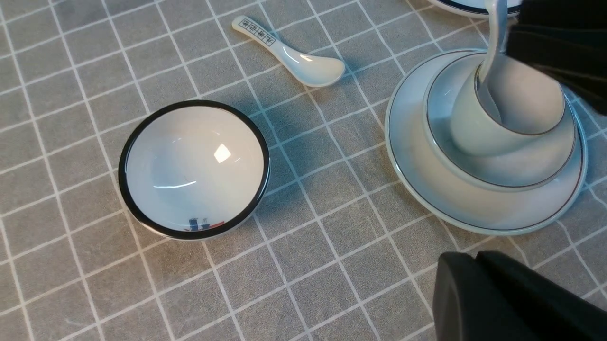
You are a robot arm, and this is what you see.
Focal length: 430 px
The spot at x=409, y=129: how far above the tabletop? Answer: 1.6 centimetres
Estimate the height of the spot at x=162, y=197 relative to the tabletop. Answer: 3.7 centimetres
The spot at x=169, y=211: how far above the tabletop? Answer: 4.0 centimetres
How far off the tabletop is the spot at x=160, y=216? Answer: 4.6 centimetres
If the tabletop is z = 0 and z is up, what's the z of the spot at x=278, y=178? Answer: 0.0 centimetres
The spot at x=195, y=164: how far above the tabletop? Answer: 2.4 centimetres
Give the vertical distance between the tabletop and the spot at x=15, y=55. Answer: 0.0 centimetres
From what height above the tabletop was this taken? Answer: 36.0 centimetres
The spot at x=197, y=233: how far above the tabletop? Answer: 5.1 centimetres
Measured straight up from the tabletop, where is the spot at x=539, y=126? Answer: 7.9 centimetres
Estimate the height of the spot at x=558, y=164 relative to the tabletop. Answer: 4.8 centimetres
